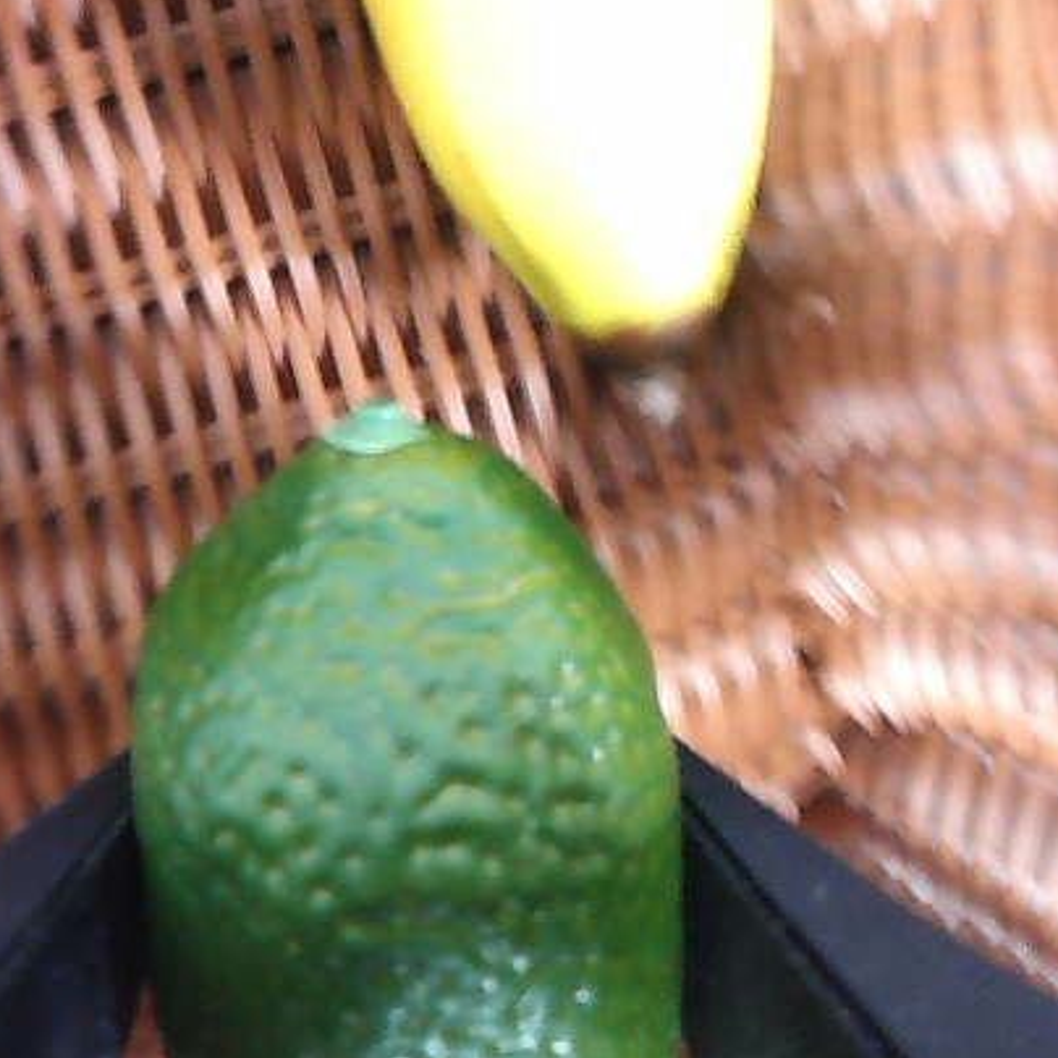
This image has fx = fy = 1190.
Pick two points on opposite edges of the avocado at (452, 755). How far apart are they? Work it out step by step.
Actual size ≈ 4.3 cm
Endpoints: (132, 755), (674, 755)
Apparent size = 674 − 132 = 542 px
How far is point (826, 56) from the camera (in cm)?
12.2
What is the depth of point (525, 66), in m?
0.109
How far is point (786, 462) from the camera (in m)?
0.148
